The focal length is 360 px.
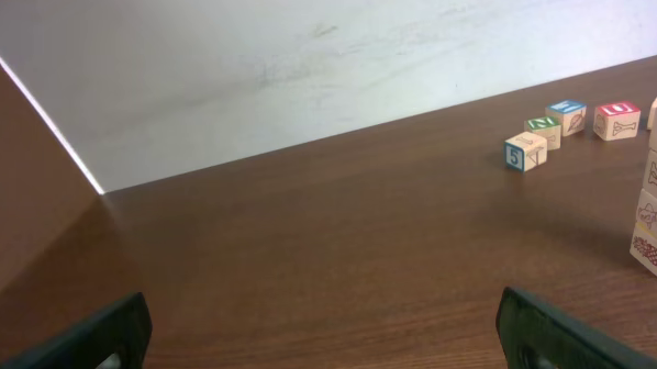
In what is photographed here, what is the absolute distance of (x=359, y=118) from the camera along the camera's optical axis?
0.630m

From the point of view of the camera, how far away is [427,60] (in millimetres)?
574

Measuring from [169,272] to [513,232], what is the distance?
37.2cm

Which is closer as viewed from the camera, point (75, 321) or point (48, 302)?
point (75, 321)

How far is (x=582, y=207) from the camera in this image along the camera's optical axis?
322mm

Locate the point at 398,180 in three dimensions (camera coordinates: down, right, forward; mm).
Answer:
(-5, 87, 446)

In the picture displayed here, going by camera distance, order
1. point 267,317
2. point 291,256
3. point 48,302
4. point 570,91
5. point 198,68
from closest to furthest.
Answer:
point 267,317 < point 291,256 < point 48,302 < point 570,91 < point 198,68

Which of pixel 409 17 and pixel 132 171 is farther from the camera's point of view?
pixel 132 171

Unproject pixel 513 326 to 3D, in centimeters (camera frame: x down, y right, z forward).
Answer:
(3.5, 4.5, 8.7)

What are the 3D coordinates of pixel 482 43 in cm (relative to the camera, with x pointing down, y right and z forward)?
(-22.1, 24.2, 55.6)

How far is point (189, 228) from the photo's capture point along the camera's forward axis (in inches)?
19.45

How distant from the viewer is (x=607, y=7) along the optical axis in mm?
523

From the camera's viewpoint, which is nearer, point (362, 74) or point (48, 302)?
point (48, 302)

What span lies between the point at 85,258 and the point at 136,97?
11.40 inches

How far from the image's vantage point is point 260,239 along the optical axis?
424 millimetres

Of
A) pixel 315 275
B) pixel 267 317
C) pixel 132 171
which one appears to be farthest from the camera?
pixel 132 171

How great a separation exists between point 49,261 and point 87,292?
0.165m

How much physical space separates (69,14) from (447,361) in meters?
0.712

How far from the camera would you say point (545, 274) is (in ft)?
0.907

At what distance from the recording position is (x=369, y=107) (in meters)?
0.619

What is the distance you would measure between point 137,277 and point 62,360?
1.374ft

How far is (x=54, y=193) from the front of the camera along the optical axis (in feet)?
2.101

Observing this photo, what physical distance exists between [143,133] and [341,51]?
1.306ft
